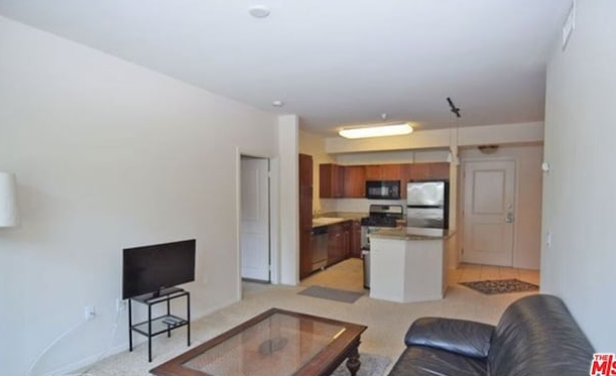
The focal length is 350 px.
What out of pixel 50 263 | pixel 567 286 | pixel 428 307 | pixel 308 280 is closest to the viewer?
pixel 567 286

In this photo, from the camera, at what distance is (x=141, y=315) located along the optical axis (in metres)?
3.35

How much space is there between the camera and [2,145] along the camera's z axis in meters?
2.39

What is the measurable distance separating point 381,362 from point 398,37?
2634 mm

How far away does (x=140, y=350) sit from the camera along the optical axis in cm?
318

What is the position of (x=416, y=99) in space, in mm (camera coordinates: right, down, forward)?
(1357, -1105, 4296)

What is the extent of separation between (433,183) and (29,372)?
6131 mm

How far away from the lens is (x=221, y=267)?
4346 millimetres

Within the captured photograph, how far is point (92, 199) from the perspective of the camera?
2925 mm

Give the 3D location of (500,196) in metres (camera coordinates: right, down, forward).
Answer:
(3.75, 0.16, 6.70)

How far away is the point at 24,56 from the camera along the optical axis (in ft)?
8.26

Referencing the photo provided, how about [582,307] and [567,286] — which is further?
[567,286]

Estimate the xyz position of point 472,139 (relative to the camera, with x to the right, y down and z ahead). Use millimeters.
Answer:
(2878, -848, 6030)

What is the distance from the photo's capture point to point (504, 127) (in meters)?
5.79

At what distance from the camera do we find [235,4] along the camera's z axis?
217 centimetres

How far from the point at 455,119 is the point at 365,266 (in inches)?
107

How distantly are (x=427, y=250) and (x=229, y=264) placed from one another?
8.63ft

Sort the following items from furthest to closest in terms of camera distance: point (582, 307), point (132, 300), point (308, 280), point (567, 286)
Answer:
point (308, 280)
point (132, 300)
point (567, 286)
point (582, 307)

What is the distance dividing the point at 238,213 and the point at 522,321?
3.45 meters

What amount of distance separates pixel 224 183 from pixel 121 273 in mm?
1609

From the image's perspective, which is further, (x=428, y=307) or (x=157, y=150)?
(x=428, y=307)

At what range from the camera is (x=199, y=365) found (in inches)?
81.7
